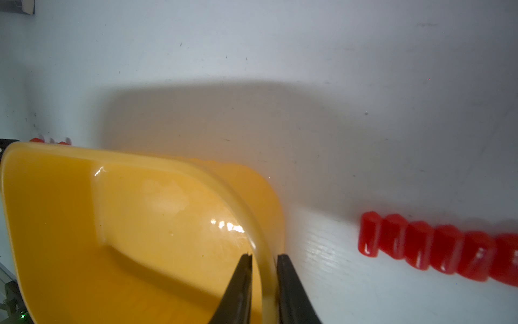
the yellow tray at x=132, y=232 less than 70 millimeters from the end effector fingertips
True or false? false
